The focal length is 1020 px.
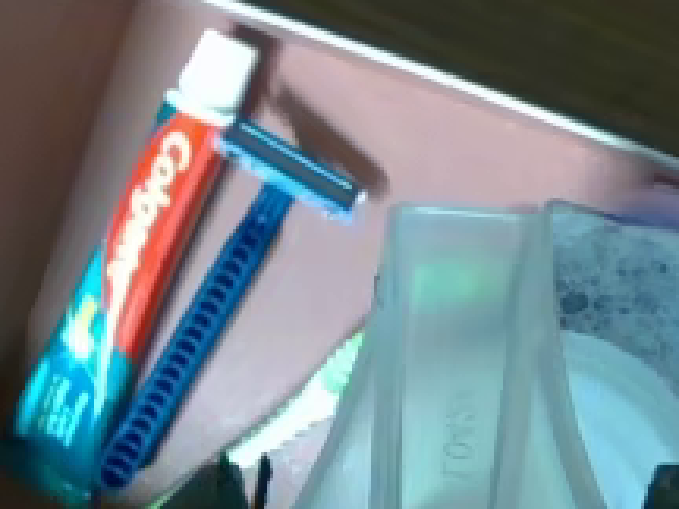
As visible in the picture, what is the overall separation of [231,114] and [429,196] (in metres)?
0.059

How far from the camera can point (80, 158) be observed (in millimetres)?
312

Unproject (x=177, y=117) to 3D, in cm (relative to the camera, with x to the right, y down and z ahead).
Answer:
(-4.4, -3.8, 28.6)

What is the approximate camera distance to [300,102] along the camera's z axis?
293mm

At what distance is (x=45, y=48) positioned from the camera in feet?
0.868

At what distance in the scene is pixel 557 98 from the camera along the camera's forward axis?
0.277 meters

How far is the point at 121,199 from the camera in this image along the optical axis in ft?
0.968

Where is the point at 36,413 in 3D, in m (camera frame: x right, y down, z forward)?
(-0.087, 0.045, 0.311)

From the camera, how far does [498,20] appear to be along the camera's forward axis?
0.918ft

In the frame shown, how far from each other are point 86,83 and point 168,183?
39mm

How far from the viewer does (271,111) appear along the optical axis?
29.6 cm

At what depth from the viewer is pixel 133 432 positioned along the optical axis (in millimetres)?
310

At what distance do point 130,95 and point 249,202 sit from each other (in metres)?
0.051

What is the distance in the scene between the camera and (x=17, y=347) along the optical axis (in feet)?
1.035

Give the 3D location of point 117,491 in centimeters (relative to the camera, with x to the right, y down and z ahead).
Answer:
(-6.4, 6.9, 31.6)

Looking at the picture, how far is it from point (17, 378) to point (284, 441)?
3.36 inches

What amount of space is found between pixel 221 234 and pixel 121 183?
37 mm

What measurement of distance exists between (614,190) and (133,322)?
0.139 metres
